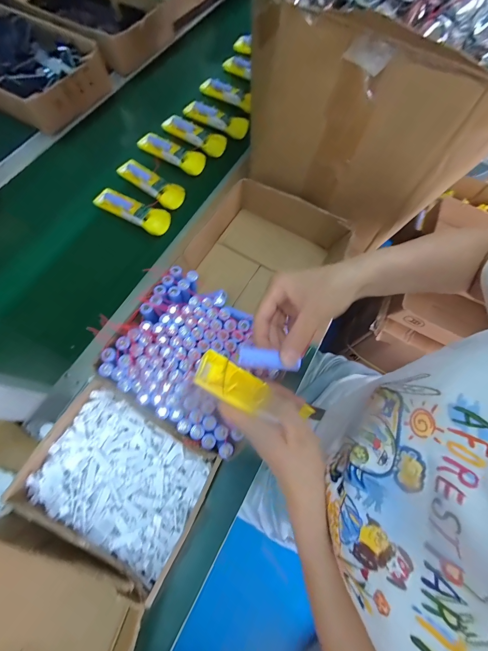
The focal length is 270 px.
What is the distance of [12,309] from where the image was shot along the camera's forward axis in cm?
67.1

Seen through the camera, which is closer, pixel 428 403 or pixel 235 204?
pixel 428 403

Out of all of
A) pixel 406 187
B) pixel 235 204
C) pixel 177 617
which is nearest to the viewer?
pixel 177 617

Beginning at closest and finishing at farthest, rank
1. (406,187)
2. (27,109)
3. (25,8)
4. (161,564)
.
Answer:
(161,564), (406,187), (27,109), (25,8)

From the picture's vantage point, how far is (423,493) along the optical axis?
0.727 feet

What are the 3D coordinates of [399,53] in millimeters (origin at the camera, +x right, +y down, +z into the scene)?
(179, -313, 312)

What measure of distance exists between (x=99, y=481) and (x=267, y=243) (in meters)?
0.50

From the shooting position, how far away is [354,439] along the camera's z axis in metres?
0.29

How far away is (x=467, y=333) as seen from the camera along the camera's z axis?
0.59 metres

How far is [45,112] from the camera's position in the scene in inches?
23.35

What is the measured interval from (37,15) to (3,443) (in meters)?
0.98

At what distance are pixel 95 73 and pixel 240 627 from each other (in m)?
1.52

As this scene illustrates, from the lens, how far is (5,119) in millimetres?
628

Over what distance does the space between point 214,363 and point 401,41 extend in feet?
1.36

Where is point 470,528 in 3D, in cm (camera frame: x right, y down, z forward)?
(15.1, 13.6, 18.1)

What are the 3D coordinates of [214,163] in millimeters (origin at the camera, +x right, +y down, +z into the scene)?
(-73, -401, 670)

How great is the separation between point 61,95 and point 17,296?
473mm

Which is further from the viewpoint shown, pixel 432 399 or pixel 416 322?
pixel 416 322

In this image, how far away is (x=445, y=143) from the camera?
363 millimetres

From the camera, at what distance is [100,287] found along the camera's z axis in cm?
80.4

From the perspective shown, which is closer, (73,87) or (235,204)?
(235,204)

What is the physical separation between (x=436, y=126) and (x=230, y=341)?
0.40 metres

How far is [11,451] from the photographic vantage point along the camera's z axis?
533mm
